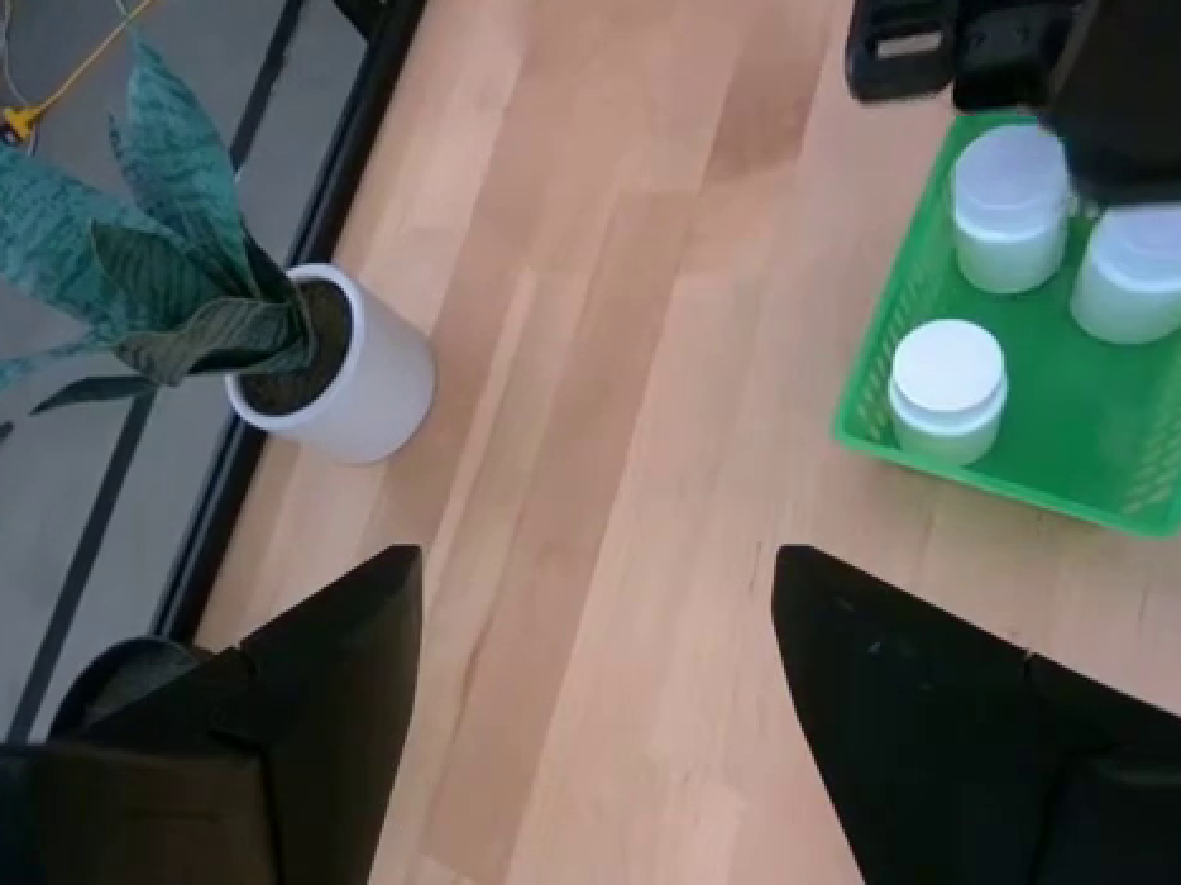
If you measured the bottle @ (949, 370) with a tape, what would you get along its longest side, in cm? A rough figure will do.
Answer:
5 centimeters
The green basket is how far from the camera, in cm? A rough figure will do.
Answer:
33 centimeters
